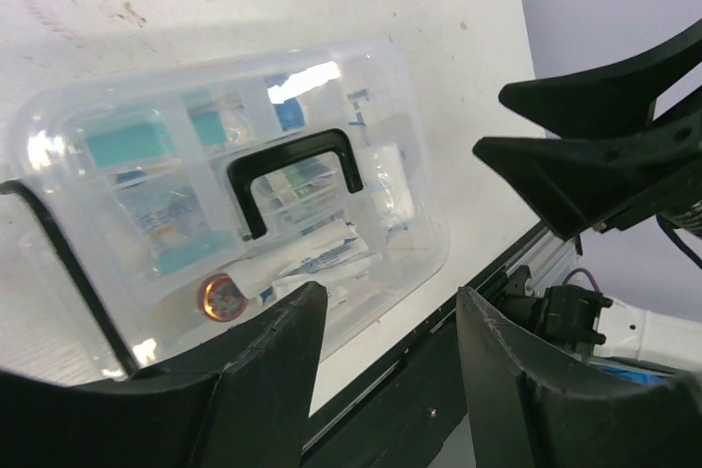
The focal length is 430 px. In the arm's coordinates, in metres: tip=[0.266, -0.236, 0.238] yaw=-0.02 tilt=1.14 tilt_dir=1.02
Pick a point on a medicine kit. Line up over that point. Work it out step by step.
Medicine kit: pixel (270, 124)
Where the gripper would land: (238, 278)
Offset right in the picture ≈ 0.084 m
Offset up in the picture ≈ 0.122 m
Picture right, in the arm's axes = (cos(yaw), sin(yaw)) = (cos(-0.02), sin(-0.02)) = (1.000, -0.020)
Picture up, in the arm's axes = (-sin(yaw), cos(yaw)) = (0.020, 1.000)
Move = offset right · picture right + offset up · picture up = 0.084 · (1.000, -0.020) + 0.122 · (0.020, 1.000) = (0.086, 0.120) m
Target = tip + move = (0.266, -0.236) + (0.086, 0.120) = (0.352, -0.116) m
Length of the move = √(0.086² + 0.120²) = 0.148 m
Lined up already (within 0.02 m)? 0.148 ≥ 0.02, so no
